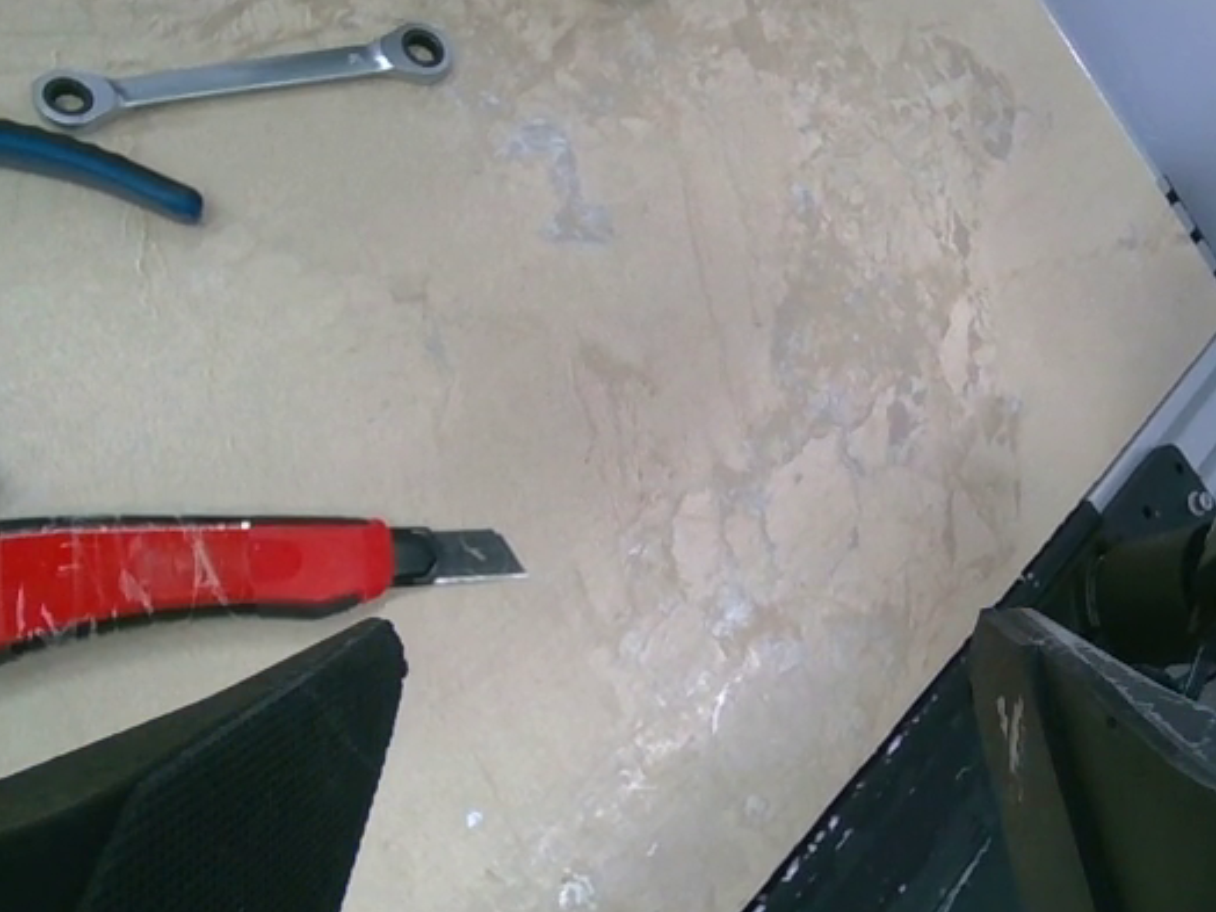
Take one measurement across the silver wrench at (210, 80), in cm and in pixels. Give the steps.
Real size ≈ 13.8 cm
Opposite edges: (36, 103), (448, 49)
Apparent size = √((448 − 36)² + (103 − 49)²) = 416 px
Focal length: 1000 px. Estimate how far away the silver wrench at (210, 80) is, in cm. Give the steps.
Distance = focal length × real size / apparent size = 1000 × 13.8 / 416 = 33.2 cm
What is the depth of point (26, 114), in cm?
31.2
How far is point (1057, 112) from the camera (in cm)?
57.3
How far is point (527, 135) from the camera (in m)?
0.400
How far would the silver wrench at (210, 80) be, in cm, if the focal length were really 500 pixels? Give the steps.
Distance = focal length × real size / apparent size = 500 × 13.8 / 416 = 16.6 cm
